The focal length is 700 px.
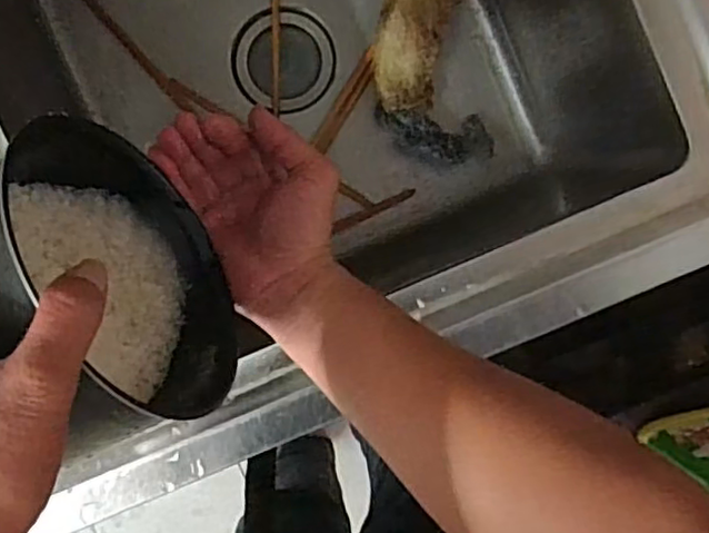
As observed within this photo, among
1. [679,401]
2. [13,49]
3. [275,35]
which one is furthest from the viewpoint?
[679,401]

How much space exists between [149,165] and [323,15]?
0.439m

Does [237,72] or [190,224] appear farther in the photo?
[237,72]

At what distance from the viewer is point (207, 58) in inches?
31.39

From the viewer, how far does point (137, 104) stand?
75.7 centimetres

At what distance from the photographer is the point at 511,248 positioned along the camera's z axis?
0.542 meters

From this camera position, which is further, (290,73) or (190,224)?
(290,73)

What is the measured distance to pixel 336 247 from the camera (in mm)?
800

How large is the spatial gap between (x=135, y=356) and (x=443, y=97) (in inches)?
21.14

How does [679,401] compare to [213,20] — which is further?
[679,401]

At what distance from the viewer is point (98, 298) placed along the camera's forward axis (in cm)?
27.8

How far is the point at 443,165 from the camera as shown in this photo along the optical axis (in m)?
0.786

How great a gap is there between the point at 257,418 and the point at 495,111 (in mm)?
472

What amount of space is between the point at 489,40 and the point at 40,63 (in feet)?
1.627

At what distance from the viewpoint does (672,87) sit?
0.536 metres

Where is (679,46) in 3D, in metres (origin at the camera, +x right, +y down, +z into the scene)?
(0.232, -0.161, 0.533)

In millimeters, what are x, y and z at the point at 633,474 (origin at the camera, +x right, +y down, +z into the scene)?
(120, 90, 330)

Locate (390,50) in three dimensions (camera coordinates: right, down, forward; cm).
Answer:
(3.6, -23.1, 74.7)

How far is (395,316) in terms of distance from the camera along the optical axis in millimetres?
405

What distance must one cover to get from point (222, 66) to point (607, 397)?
828 millimetres

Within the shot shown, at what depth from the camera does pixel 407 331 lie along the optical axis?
1.306 ft

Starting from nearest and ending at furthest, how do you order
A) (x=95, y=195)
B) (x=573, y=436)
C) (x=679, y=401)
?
(x=573, y=436)
(x=95, y=195)
(x=679, y=401)

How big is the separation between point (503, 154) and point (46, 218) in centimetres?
56.6
